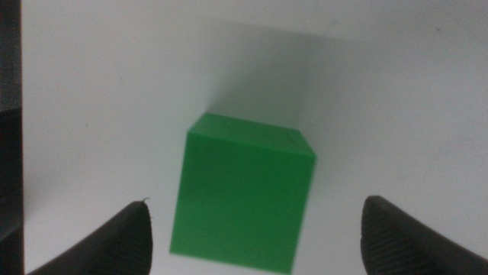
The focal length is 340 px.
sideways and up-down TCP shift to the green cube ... 0.5 centimetres to the left and 0.1 centimetres up
